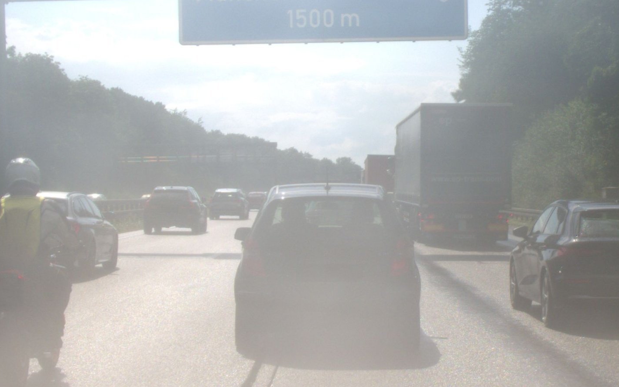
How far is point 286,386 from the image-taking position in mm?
11479

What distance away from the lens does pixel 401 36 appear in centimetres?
4136

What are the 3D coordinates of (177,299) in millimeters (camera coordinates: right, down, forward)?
(-1801, 1439, 20497)

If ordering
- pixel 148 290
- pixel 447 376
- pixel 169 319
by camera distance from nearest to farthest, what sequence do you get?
pixel 447 376, pixel 169 319, pixel 148 290

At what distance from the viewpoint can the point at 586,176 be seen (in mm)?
73226

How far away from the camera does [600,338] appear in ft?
50.6

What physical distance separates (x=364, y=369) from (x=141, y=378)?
2.02m

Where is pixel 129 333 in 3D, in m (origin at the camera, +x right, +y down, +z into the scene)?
(-1.89, 1.46, 15.67)

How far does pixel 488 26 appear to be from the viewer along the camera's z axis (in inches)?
1624

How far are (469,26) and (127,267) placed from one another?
16.3 meters

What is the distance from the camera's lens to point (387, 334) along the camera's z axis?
13.6 m

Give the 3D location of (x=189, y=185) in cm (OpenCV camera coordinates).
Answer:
(-405, -26, 5072)

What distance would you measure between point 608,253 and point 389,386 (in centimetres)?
507

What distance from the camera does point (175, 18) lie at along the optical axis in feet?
136

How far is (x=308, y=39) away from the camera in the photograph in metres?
41.5

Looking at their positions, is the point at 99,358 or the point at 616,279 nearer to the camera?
the point at 99,358

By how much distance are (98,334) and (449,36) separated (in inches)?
1063

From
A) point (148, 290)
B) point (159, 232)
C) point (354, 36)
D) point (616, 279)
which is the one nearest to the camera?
point (616, 279)

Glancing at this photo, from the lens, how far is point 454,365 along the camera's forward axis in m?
13.1

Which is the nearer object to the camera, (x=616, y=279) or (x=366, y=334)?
(x=366, y=334)

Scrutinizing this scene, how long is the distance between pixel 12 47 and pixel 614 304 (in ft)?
95.9

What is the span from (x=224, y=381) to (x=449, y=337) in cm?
421

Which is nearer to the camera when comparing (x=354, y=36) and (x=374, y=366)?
(x=374, y=366)
